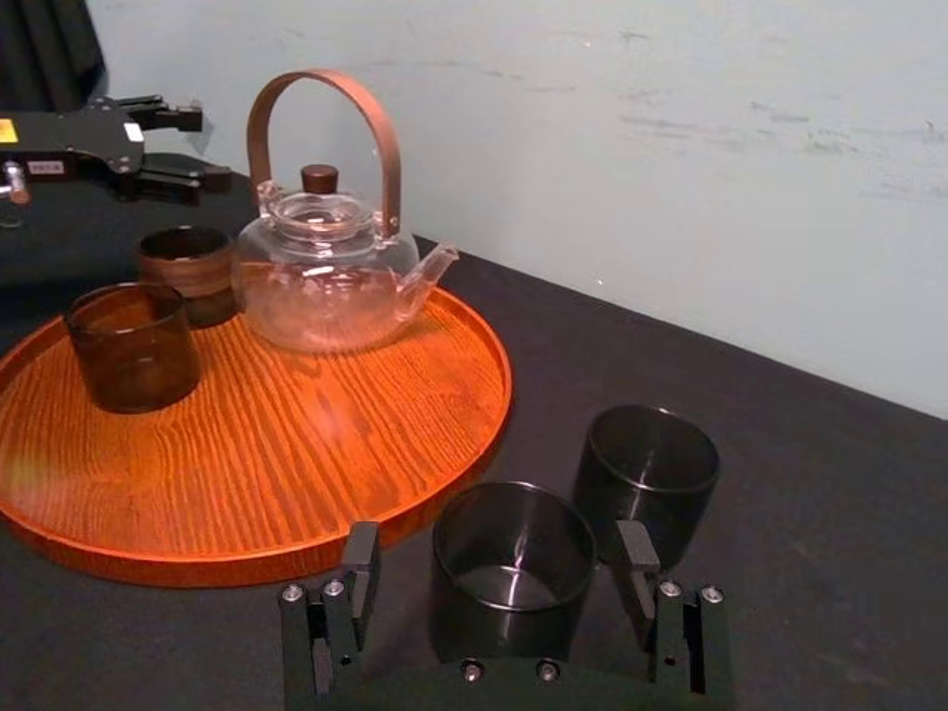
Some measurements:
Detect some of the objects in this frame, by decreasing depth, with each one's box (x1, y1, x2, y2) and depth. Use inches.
dark glass cup: [138, 225, 237, 327], 16.3 in
clear glass teapot: [234, 70, 458, 353], 15.7 in
dark glass cup: [65, 283, 200, 413], 13.1 in
round wooden tray: [0, 290, 513, 587], 12.7 in
dark glass cup: [573, 404, 720, 570], 12.6 in
dark glass cup: [430, 483, 595, 662], 11.1 in

